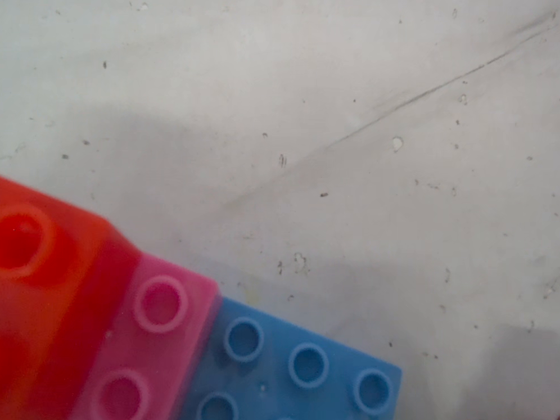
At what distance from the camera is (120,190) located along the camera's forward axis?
0.118 m

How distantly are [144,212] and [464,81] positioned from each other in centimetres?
12.4

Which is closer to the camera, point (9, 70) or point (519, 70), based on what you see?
point (9, 70)

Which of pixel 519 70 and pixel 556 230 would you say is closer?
pixel 556 230

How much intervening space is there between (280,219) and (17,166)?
82 mm

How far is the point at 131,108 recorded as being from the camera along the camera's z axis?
0.416ft

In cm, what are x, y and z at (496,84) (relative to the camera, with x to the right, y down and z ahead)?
(8.3, -4.4, 14.7)

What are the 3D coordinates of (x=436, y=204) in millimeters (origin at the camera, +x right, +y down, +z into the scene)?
(53, -2, 128)

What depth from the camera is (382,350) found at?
11.1 centimetres

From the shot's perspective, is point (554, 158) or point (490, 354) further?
point (554, 158)

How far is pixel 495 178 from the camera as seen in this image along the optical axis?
0.134 m

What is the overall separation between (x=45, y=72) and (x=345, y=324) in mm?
123

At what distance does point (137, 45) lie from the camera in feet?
0.442

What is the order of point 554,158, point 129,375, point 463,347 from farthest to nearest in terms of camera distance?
point 554,158
point 463,347
point 129,375

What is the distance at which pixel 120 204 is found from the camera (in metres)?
0.116

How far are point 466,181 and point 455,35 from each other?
0.192ft

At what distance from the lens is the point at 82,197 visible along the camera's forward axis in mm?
116

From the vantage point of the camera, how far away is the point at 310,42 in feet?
0.469

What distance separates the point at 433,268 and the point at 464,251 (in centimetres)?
1.3

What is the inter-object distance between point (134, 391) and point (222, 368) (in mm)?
23

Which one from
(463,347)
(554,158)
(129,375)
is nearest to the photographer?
(129,375)

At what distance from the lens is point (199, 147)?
0.125 meters

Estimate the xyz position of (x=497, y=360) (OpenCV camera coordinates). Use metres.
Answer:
(0.067, 0.043, 0.114)
